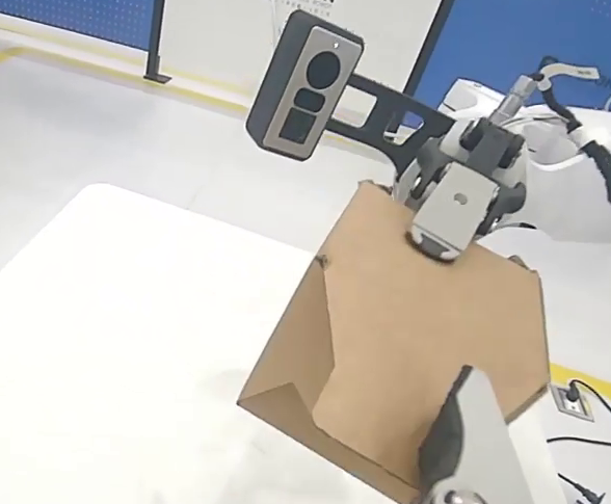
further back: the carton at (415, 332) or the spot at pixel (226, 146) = the spot at pixel (226, 146)
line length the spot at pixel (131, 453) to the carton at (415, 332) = 27.7cm
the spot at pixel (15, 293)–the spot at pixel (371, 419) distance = 42.6cm
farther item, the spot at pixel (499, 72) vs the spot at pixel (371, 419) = the spot at pixel (499, 72)
